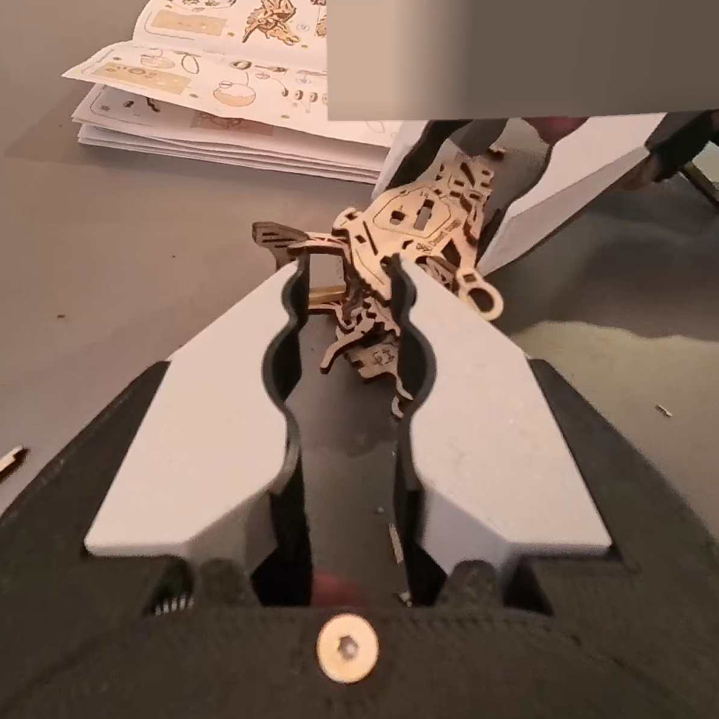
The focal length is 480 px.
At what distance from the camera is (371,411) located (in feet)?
0.617

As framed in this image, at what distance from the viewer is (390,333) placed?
6.79 inches

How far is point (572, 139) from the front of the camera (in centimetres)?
14.7

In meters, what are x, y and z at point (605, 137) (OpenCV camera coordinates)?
(0.076, -0.069, 0.144)

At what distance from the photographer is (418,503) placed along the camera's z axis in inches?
2.86

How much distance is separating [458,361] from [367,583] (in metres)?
0.099

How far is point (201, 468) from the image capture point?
7.4 cm

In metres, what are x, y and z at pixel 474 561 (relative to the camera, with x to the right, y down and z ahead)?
(0.014, 0.024, 0.063)

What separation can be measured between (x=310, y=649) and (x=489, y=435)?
0.041m

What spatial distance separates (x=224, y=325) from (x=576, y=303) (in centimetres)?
17.9

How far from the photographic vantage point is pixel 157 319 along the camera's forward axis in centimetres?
19.1

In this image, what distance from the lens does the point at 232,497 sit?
0.070 meters

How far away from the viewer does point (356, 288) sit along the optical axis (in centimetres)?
16.0

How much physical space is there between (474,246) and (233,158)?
138 millimetres

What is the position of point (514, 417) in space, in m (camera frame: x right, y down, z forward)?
(0.026, 0.009, 0.083)

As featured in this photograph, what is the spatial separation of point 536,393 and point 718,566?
0.034m

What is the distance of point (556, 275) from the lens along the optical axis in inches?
9.11

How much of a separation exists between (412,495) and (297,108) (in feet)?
0.717
